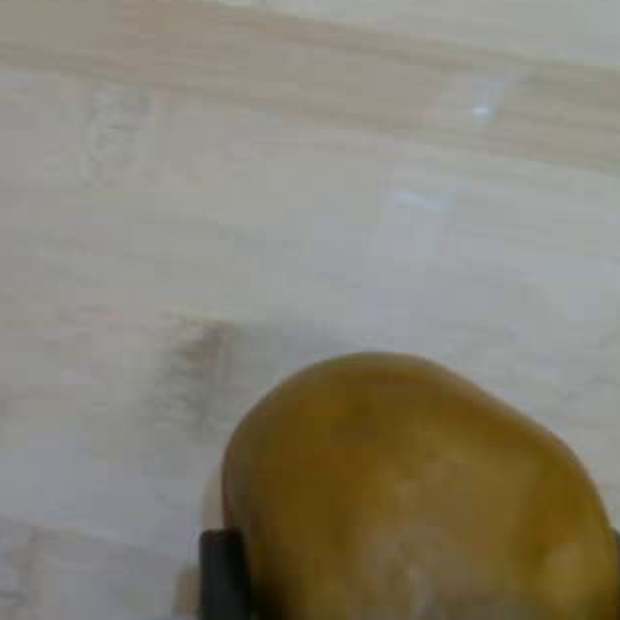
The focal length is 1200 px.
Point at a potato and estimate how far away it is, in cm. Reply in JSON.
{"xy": [432, 541], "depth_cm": 15.7}
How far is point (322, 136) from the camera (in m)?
0.25
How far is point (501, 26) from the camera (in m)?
0.26
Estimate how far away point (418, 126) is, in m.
0.25
